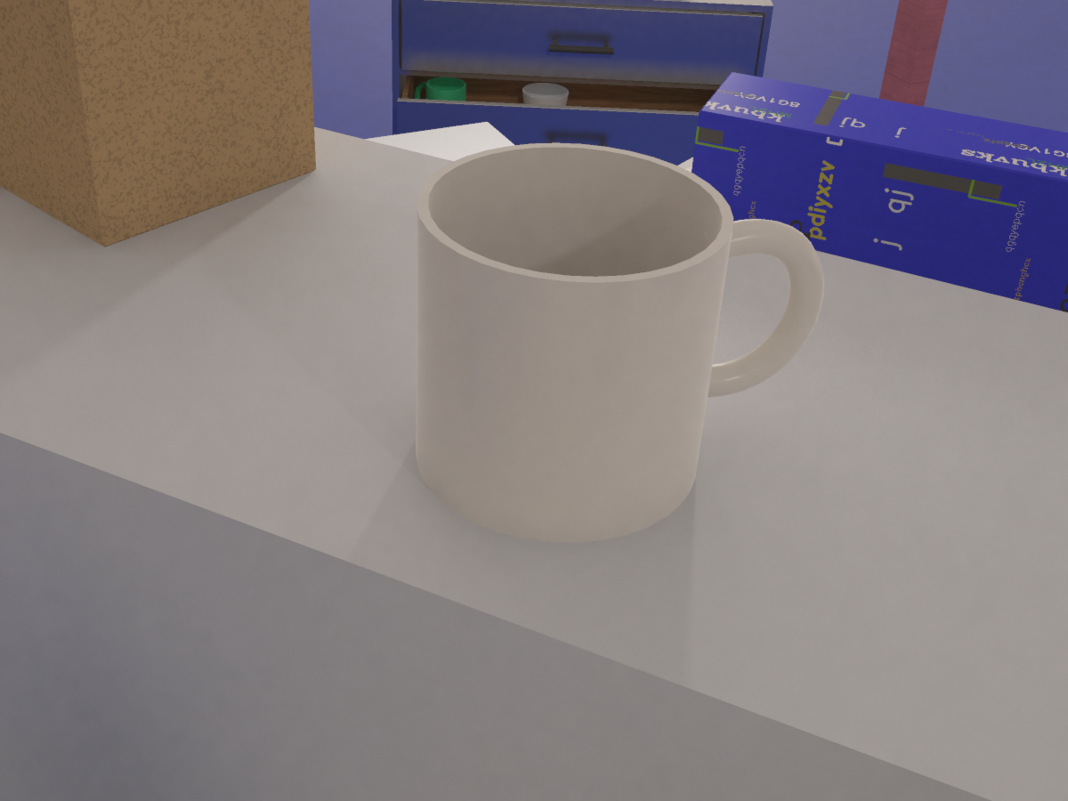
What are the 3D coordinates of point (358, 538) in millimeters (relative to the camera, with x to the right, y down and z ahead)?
(-47, 37, 356)

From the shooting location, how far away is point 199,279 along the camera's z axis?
1.539 feet

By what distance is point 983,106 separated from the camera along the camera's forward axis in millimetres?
3641

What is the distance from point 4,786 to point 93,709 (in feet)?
0.29

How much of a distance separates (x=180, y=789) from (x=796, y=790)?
0.737 ft

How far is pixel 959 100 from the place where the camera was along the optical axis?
3.67 metres

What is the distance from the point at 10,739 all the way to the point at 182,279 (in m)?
0.18

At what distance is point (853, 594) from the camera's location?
0.35 meters

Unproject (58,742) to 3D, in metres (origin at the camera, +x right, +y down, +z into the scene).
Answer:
(-0.167, 0.120, 0.464)

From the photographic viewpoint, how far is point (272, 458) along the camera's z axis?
1.258 feet

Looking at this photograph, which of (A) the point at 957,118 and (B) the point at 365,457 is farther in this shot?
(A) the point at 957,118

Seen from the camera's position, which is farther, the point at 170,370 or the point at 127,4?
the point at 127,4

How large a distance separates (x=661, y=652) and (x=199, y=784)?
19.1cm

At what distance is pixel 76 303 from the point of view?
0.45 metres

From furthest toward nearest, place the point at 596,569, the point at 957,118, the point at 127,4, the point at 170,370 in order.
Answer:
the point at 957,118 → the point at 127,4 → the point at 170,370 → the point at 596,569

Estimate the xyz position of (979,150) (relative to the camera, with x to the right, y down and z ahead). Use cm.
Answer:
(18.5, -10.4, 54.9)

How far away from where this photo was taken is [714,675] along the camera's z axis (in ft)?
1.05

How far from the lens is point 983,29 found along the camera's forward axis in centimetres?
421.5

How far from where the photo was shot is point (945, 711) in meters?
0.31

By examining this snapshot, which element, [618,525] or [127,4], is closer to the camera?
[618,525]

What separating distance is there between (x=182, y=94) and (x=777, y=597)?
0.29m

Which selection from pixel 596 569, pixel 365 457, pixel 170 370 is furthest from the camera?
pixel 170 370

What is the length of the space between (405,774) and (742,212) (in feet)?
1.01
